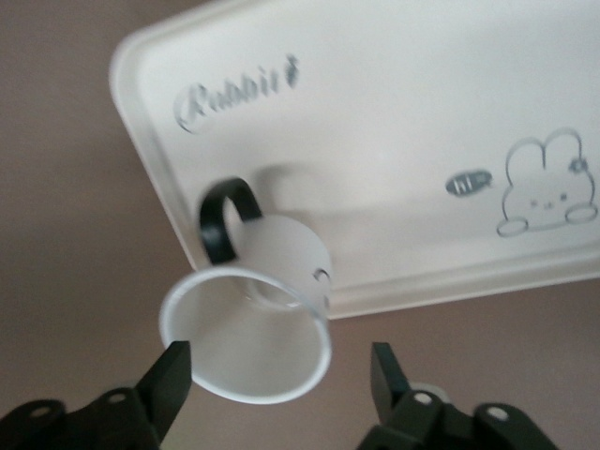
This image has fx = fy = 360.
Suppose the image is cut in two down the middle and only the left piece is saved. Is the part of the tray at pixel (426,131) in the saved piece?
no

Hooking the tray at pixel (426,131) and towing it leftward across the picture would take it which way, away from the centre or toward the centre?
toward the centre

